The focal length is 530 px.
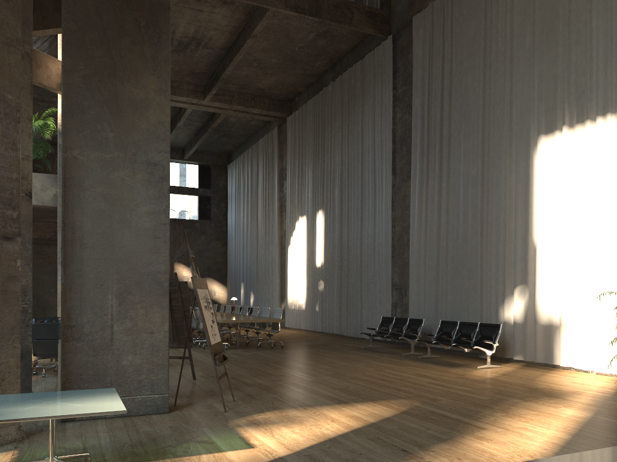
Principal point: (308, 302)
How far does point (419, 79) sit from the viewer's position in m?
13.6

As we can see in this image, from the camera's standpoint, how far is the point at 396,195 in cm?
1483

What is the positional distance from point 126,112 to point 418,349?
32.1 feet

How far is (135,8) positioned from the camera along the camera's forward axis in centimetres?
571

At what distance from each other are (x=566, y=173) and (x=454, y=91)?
4.06 m

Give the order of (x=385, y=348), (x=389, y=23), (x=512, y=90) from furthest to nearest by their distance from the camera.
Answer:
1. (x=389, y=23)
2. (x=385, y=348)
3. (x=512, y=90)

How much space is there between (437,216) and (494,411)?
7.62 m

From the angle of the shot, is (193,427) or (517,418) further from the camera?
(517,418)

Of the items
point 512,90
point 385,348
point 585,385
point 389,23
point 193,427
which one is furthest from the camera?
point 389,23

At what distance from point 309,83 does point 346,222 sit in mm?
6435

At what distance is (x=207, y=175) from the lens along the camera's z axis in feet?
98.1

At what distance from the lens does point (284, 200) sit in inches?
885

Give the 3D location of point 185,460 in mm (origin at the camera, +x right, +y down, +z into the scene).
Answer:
(-978, 1263, 4224)

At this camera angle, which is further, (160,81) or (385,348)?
(385,348)

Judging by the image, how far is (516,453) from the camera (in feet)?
14.7

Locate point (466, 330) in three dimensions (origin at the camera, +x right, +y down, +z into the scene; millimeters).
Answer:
(3242, 579, 10896)

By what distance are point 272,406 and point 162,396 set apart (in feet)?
4.20

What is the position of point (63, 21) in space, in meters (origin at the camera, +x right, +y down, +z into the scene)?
(-2.51, -2.87, 5.42)

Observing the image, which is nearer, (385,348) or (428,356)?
(428,356)

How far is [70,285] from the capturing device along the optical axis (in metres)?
5.47

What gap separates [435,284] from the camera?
12.9 m

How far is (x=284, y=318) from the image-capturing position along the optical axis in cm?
2243

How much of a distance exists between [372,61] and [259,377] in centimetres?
1133
